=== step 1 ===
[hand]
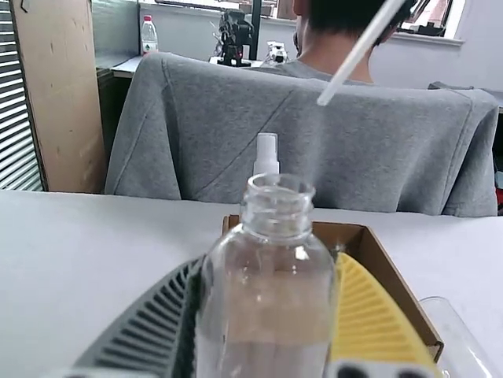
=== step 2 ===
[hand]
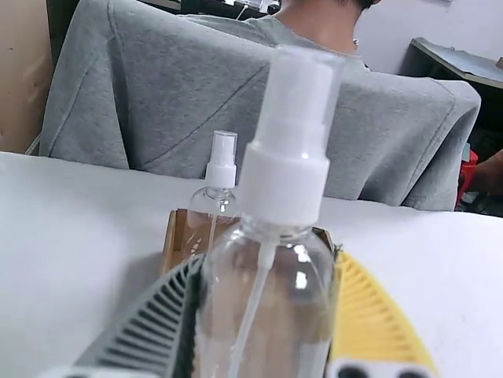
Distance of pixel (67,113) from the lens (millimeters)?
486 mm
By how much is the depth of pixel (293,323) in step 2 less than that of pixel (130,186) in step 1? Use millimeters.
503 mm
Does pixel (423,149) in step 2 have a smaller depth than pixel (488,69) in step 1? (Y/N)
Y
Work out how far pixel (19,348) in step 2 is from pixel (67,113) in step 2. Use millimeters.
318 mm
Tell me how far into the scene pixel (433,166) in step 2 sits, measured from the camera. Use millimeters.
565 mm
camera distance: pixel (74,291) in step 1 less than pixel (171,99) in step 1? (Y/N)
Y
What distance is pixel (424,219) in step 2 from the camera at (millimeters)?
553 mm
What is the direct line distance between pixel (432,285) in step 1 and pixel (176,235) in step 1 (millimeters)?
334 mm
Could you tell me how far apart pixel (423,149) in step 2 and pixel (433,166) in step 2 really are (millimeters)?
43 mm
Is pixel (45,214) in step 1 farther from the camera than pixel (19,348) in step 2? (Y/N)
Y
